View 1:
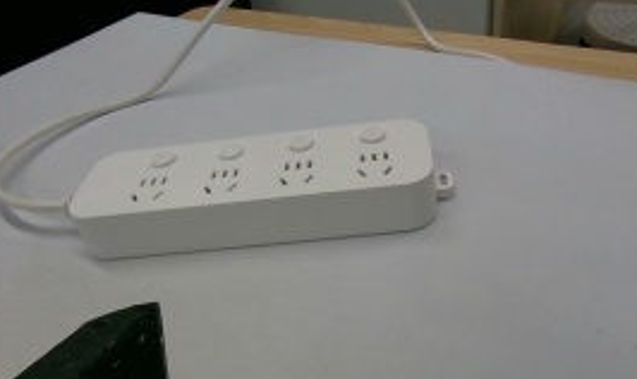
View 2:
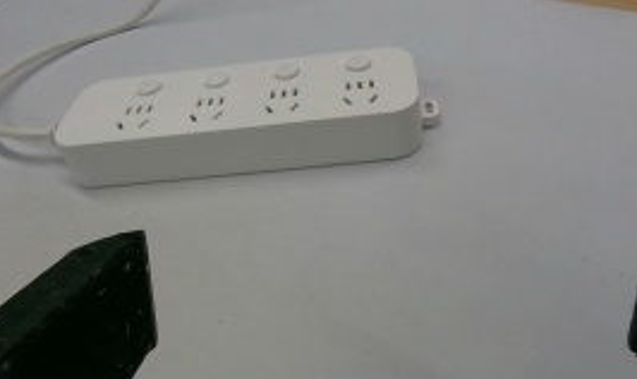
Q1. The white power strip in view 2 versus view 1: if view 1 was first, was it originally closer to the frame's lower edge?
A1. yes

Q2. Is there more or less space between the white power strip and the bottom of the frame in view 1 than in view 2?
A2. less

